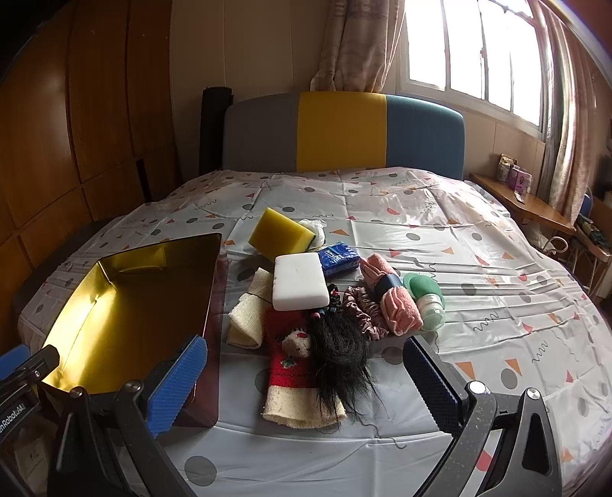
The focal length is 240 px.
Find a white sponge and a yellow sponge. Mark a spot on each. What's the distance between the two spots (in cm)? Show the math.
White sponge: pixel (299, 282), depth ≈ 25.4 cm
Yellow sponge: pixel (281, 230), depth ≈ 34.6 cm
Offset in the image plane ≈ 7.6 cm
Depth offset = 34.6 - 25.4 = 9.2 cm
Straight-line distance = √(offset in the image plane² + depth offset²) = √(7.6² + 9.2²) = 11.9 cm
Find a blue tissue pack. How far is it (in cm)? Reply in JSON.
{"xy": [339, 259], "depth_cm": 33.7}
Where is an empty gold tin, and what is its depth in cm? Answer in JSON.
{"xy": [126, 302], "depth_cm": 29.9}
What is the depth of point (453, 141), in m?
0.76
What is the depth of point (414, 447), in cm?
14.7
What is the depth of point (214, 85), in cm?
100.2
